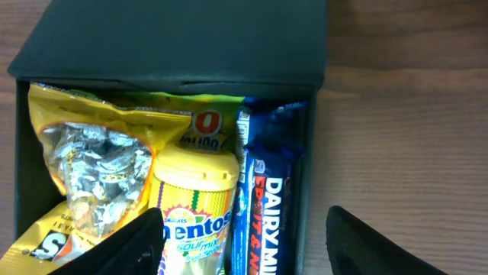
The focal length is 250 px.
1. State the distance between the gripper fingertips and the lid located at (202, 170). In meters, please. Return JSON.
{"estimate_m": 0.058}
